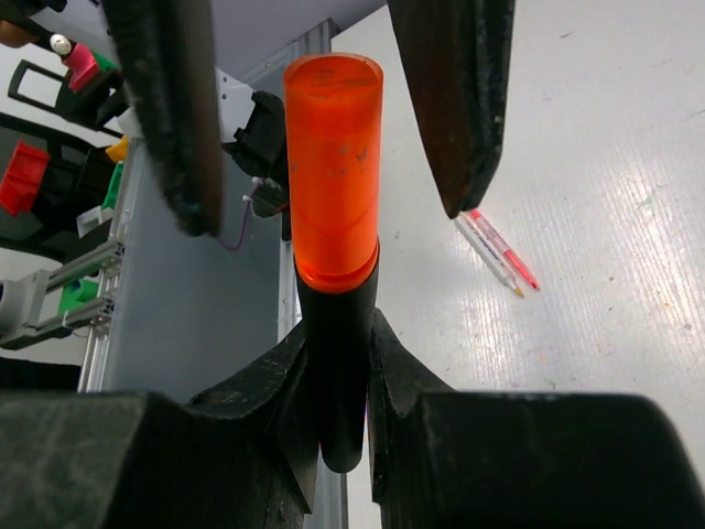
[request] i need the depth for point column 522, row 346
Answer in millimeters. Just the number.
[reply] 388
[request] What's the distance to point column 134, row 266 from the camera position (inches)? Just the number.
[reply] 32.7
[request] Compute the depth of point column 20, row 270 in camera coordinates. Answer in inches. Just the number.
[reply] 52.1
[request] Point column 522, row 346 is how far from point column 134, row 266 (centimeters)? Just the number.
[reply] 73.3
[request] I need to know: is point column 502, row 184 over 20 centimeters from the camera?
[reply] Yes.
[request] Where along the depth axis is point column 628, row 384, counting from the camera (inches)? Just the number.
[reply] 13.2
